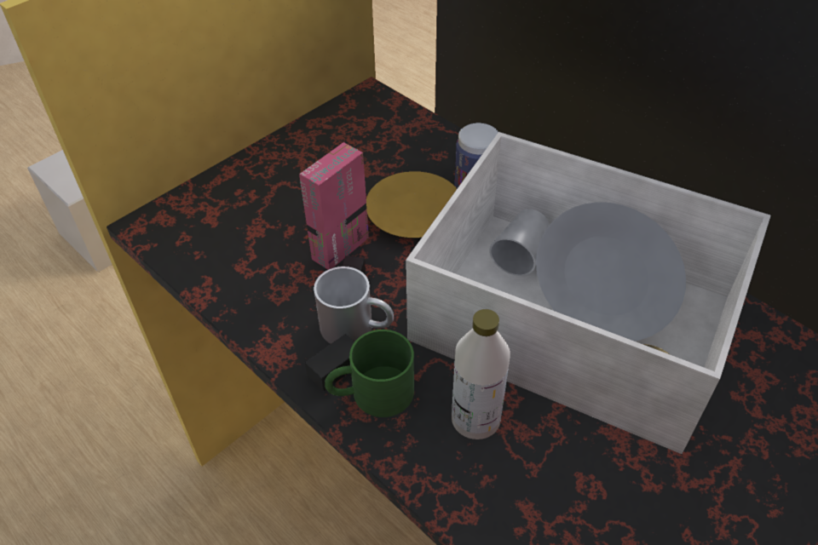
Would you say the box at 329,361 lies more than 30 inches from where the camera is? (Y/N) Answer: Y.
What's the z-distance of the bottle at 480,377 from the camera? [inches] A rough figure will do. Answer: 36
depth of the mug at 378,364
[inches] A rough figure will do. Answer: 43
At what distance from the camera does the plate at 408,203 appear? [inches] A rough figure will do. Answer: 52
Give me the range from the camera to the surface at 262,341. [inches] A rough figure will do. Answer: 44
